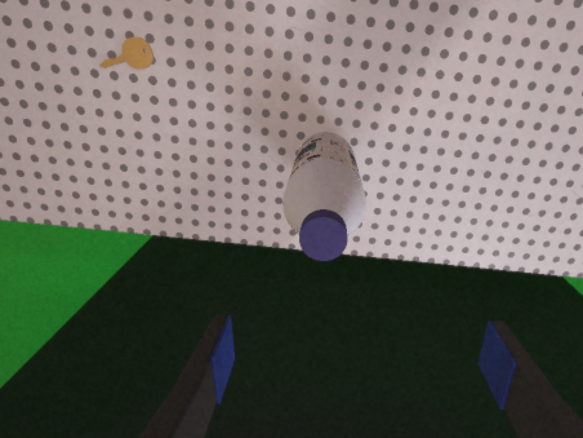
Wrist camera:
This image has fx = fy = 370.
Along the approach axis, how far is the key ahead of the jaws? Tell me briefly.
292 mm ahead.
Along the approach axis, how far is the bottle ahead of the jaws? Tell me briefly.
135 mm ahead.
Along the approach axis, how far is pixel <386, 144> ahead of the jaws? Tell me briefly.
298 mm ahead.
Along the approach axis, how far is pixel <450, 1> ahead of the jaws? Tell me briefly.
297 mm ahead.
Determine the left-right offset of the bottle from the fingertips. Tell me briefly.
Should be 14 mm to the left.
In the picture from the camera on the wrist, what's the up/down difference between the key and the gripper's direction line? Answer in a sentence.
Offset is 94 mm up.
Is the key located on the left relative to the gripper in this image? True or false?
True
